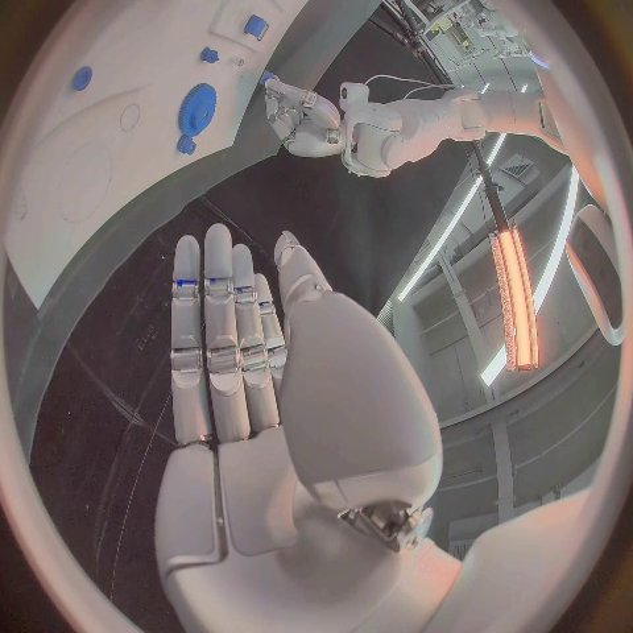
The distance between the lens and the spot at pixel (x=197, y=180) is 25.7 cm.
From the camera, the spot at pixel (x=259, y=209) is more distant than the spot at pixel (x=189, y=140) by 77.1 cm.
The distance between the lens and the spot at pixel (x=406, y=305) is 254.8 cm.
